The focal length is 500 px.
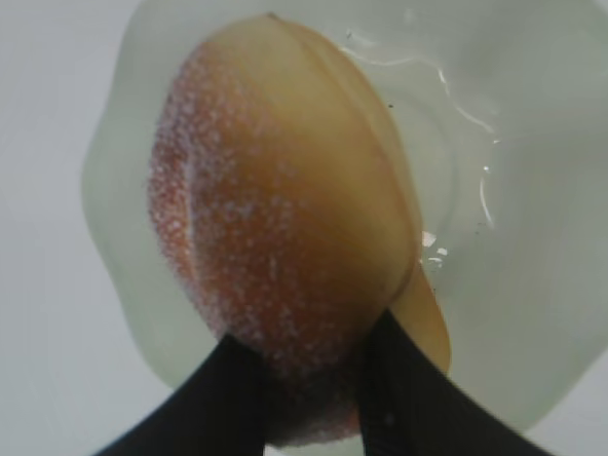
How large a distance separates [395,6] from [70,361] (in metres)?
0.239

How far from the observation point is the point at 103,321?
269 mm

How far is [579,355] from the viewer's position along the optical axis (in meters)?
0.199

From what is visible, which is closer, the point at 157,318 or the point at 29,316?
the point at 157,318

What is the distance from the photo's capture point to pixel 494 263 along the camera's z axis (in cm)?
23.8

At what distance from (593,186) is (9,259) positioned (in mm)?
279

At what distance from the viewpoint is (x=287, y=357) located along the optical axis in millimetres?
91

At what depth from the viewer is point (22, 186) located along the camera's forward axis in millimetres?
264

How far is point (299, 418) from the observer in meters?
0.101

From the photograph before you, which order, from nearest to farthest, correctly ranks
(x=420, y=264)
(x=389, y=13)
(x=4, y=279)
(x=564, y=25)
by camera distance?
(x=564, y=25) → (x=389, y=13) → (x=420, y=264) → (x=4, y=279)

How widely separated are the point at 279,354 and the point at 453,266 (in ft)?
0.572

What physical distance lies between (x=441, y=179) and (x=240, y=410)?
7.42 inches

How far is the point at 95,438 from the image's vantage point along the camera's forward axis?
0.276 metres

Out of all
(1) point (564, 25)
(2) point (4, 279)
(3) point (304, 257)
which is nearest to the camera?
(3) point (304, 257)

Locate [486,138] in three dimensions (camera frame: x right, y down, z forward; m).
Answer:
(0.086, -0.043, 0.238)

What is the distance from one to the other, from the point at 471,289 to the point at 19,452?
0.253 meters

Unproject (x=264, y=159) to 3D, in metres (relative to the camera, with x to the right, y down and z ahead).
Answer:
(-0.006, -0.011, 0.082)

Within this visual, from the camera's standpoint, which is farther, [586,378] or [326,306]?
[586,378]

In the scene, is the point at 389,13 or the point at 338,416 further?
the point at 389,13

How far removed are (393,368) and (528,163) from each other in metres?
0.171

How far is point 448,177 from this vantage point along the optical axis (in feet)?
0.799

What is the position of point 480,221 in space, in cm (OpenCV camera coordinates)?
(8.5, -0.3, 24.5)

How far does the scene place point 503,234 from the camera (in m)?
0.239
